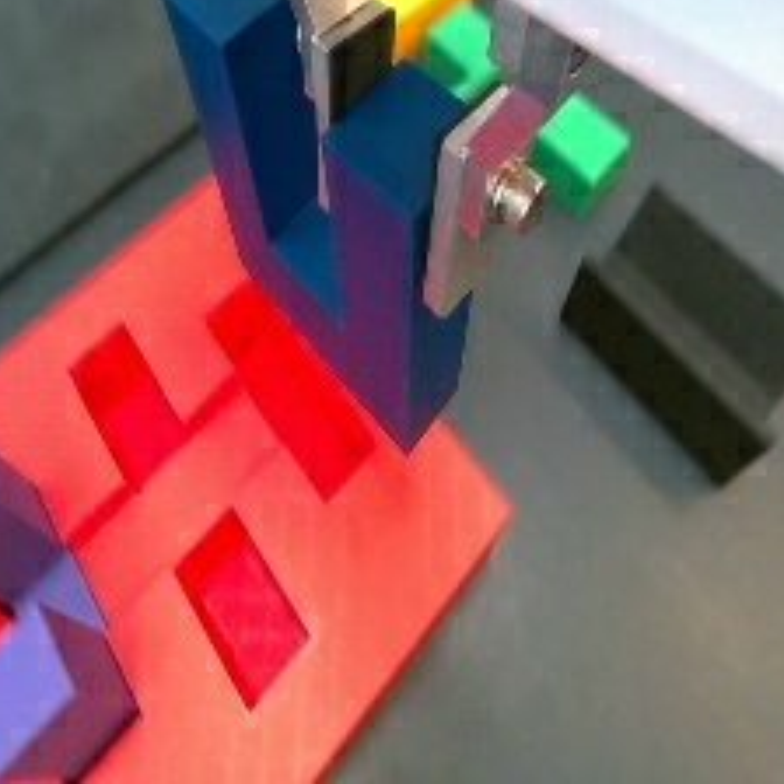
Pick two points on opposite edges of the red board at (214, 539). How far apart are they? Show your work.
Real span: about 23.1 cm
Opposite edges: (36, 327), (362, 716)
Span in the image = sqrt((362 - 36)^2 + (716 - 327)^2) = 508 px
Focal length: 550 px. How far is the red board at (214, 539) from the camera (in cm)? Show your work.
Depth = focal length * real span / span in the image = 550 * 23.1 / 508 = 25.0 cm
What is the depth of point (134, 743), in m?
0.226
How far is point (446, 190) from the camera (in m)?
0.119
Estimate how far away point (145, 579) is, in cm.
26.0
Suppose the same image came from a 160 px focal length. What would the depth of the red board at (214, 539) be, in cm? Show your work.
Depth = focal length * real span / span in the image = 160 * 23.1 / 508 = 7.3 cm
